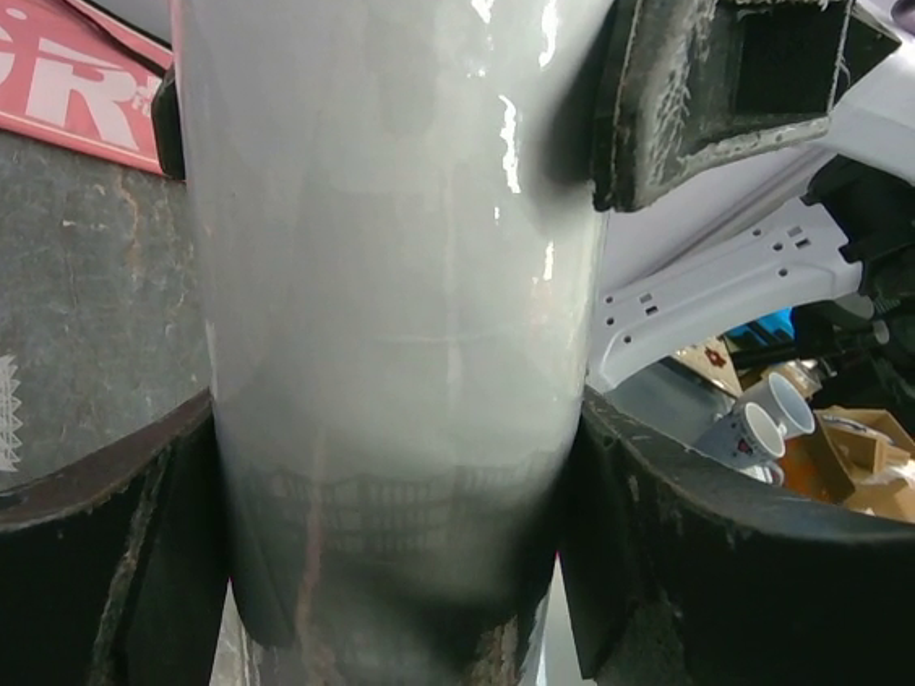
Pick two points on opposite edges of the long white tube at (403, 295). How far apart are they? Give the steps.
True size ≈ 5.6 cm
Opposite edges: (203, 295), (592, 295)
Size in pixels = 592 − 203 = 389 px
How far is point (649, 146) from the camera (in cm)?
6.9
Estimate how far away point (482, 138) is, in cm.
7.2
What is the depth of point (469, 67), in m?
0.068
